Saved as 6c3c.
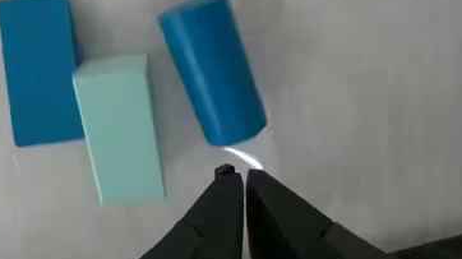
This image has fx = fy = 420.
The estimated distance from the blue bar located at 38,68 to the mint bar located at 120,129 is 43mm.
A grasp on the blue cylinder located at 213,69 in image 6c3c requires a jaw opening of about 27mm.
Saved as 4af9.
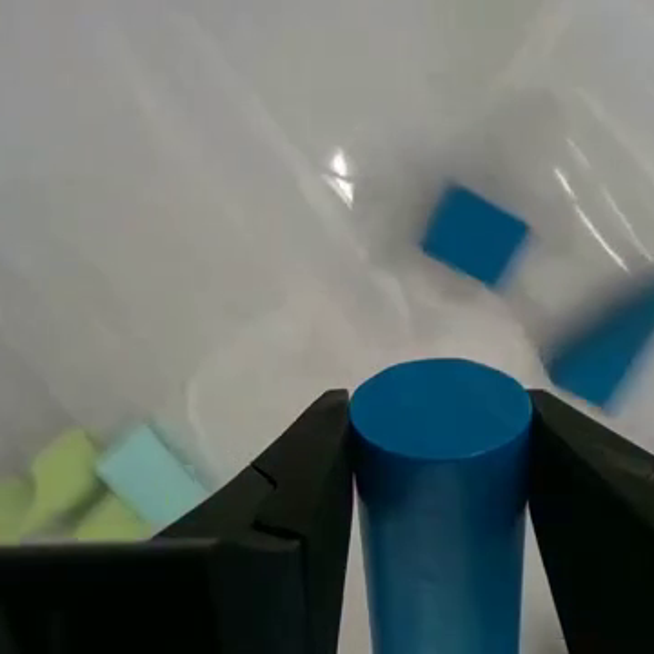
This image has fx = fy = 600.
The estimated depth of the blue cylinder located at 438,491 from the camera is 86mm.
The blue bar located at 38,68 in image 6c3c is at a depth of 169mm.
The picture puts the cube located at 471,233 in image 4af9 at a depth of 234mm.
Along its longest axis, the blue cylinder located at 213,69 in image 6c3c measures 61mm.
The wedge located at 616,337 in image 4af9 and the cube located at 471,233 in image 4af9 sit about 74mm from each other.
